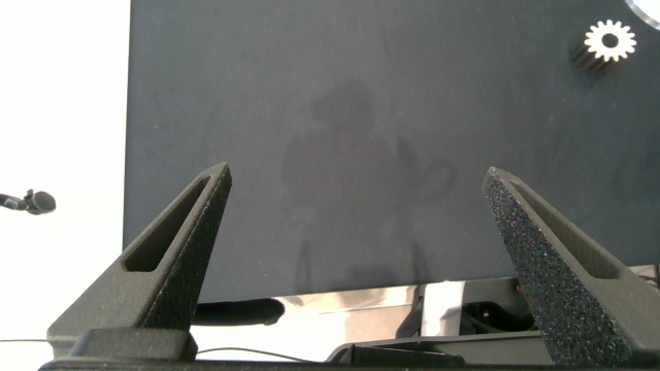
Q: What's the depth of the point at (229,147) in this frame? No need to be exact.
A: about 35 cm
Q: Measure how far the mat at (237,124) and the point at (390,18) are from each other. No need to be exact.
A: about 20 cm
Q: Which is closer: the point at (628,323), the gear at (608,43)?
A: the point at (628,323)
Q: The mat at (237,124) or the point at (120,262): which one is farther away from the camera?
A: the mat at (237,124)
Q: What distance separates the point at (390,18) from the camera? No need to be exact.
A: about 36 cm
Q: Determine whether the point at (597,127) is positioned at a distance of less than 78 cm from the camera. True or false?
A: true
